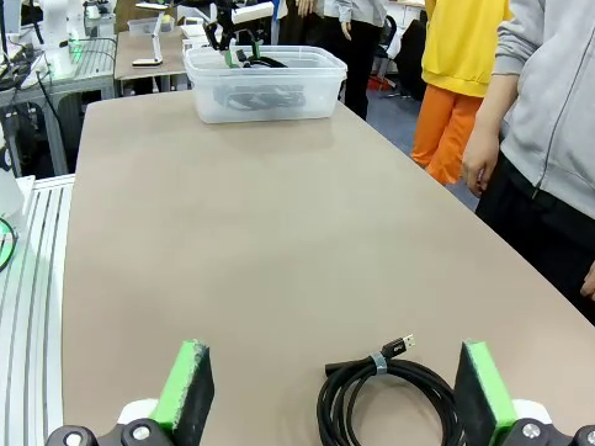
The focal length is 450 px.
Tell me how far it is between the spot at pixel <105, 251> and the spot at pixel <559, 212>. Use cm. Return JSON.
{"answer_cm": 72.7}
Looking at this photo, what's the depth of the spot at pixel <415, 420> (cm)? Return JSON.
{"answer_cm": 36.6}
camera to the spot at pixel <457, 428> distance pls
Use cm. Return JSON.
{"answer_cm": 34.3}
Which is at a greater distance from the camera, the spot at pixel <452, 51> or the spot at pixel <176, 38>? Return JSON.
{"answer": "spot at pixel <176, 38>"}
depth of the spot at pixel <105, 251>
Use cm. Return JSON.
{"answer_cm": 53.8}
